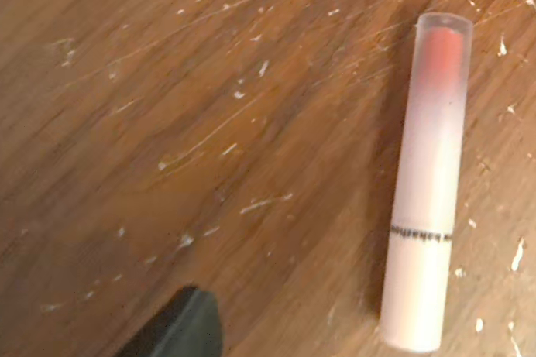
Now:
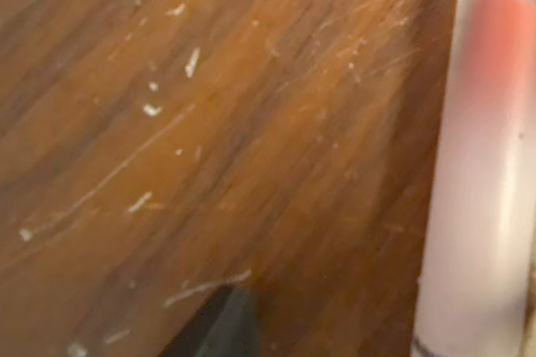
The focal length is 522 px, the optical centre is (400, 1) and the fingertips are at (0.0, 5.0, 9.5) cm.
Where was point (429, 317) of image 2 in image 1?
[399, 209]
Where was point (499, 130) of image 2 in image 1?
[439, 101]
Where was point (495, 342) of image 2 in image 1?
[436, 219]
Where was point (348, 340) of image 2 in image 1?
[351, 241]
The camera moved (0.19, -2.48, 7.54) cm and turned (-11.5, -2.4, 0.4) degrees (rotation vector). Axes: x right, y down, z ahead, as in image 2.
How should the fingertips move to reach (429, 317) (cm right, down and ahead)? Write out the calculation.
Same point in image 1: (399, 209)
Lens distortion: small
Corrected for the turn = (399, 209) rotated by (11.5, 2.4, -0.4) degrees = (421, 95)
Parallax in y = 95 - 317 = -222 px
Pixels from centre = 95 - 1 = 94 px
Depth = (focal length × move down - pixels from centre × move ahead) / parallax = (522 × (-2.48) - 94 × 7.54) / (-222) = (-1294.56 - 708.76) / (-222) = -2003.32 / (-222) = 9.0 cm
Right of the camera ≈ 0.5 cm
Down from the camera ≈ 5.1 cm
From the fingertips = (right, down, depth) - fingertips = (0.5, 5.1, 9.0) - (0.0, 5.0, 9.5) = (0.5, 0.1, -0.5) cm
Between the fingers? yes
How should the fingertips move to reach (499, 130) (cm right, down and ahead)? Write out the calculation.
Same point in image 1: (439, 101)
Lens distortion: small
Corrected for the turn = (439, 101) rotated by (11.5, 2.4, -0.4) degrees = (461, -5)
Parallax in y = -5 - 130 = -135 px
Pixels from centre = -5 - 1 = -6 px
Depth = (focal length × move down - pixels from centre × move ahead) / parallax = (522 × (-2.48) - (-6) × 7.54) / (-135) = (-1294.56 - (-45.24)) / (-135) = -1249.32 / (-135) = 9.3 cm
Right of the camera ≈ 1.7 cm
Down from the camera ≈ 2.1 cm
From the fingertips = (right, down, depth) - fingertips = (1.7, 2.1, 9.3) - (0.0, 5.0, 9.5) = (1.7, -2.9, -0.2) cm
Between the fingers? no
